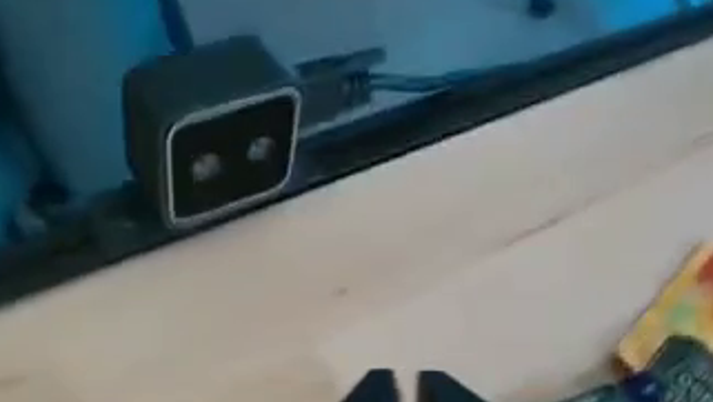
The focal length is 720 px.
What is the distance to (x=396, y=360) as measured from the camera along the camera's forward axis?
222mm

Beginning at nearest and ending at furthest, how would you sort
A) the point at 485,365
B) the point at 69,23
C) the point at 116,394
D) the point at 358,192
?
the point at 116,394, the point at 485,365, the point at 358,192, the point at 69,23

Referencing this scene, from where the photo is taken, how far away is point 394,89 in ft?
0.900

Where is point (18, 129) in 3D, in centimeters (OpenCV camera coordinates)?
(-28.1, -5.8, 60.4)

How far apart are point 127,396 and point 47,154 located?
1.497 ft

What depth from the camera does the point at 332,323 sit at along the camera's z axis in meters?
0.225

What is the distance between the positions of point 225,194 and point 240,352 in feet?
0.160

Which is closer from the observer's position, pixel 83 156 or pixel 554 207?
pixel 554 207

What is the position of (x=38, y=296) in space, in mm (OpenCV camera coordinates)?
(-94, 28, 210)

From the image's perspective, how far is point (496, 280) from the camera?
24.9 centimetres

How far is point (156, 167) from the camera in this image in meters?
0.205

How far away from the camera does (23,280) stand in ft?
0.695

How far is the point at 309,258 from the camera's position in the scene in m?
0.239

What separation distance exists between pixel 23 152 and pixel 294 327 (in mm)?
471

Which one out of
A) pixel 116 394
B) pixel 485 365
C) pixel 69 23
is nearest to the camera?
pixel 116 394

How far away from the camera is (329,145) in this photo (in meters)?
0.270

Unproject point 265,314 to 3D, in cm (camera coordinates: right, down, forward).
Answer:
(-2.8, 3.6, 22.2)

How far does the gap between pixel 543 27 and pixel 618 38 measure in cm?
145.1

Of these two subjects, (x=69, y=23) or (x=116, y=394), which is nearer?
(x=116, y=394)

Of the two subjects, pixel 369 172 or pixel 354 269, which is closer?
pixel 354 269

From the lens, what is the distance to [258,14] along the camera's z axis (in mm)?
1555

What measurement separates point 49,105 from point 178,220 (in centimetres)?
42.9

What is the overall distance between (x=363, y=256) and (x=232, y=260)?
4.4cm
